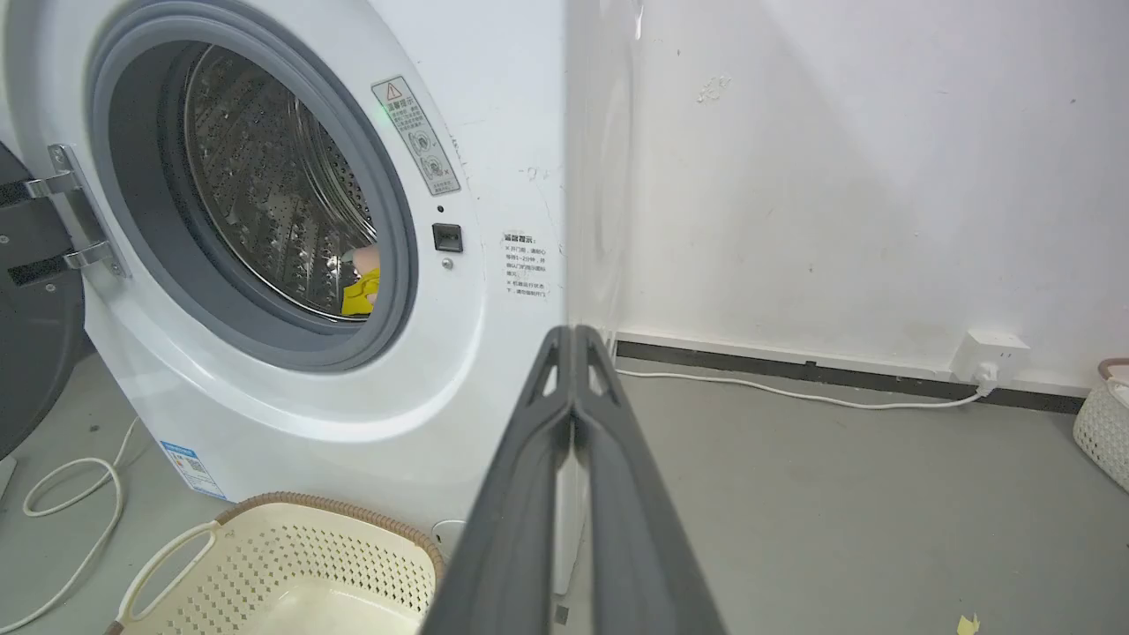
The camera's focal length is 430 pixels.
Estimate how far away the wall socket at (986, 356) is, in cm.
72.5
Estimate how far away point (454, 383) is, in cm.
39.0
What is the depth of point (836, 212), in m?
0.727
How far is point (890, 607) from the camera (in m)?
0.534
